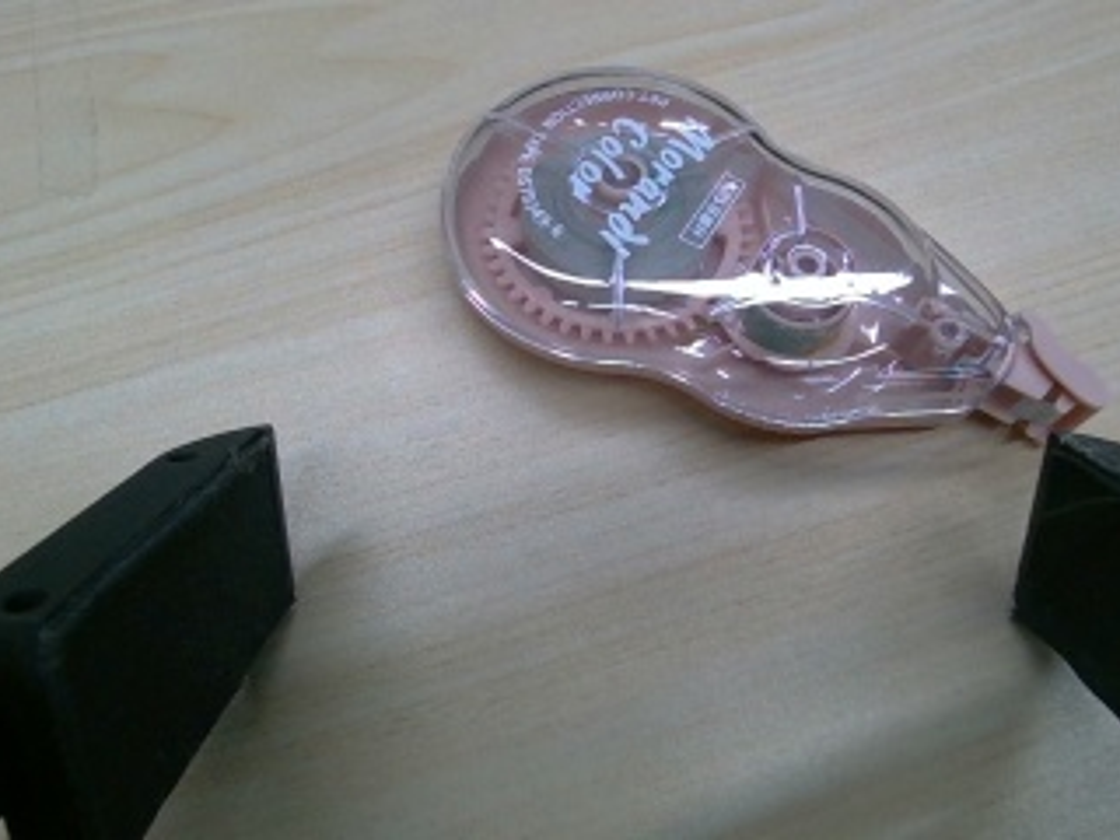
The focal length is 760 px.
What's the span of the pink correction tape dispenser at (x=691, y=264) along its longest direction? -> 9.4 cm
